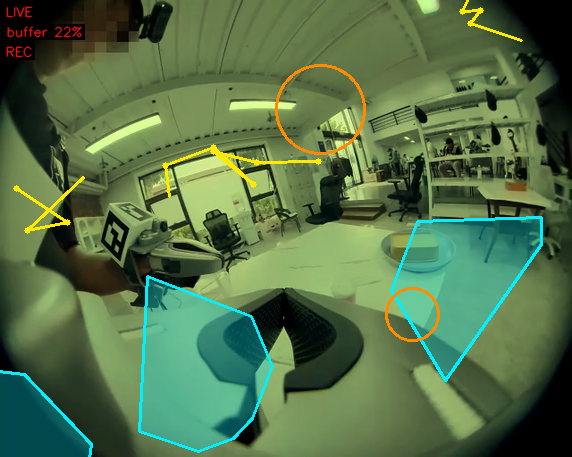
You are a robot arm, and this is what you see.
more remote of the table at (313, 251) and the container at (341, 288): the table
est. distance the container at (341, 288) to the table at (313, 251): 0.35 meters
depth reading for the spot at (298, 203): 3.61 meters
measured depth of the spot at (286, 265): 0.55 meters
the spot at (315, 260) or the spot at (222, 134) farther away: the spot at (222, 134)
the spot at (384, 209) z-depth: 2.70 meters
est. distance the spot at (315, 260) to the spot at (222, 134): 3.73 meters
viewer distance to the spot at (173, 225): 2.81 meters
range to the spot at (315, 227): 3.11 meters
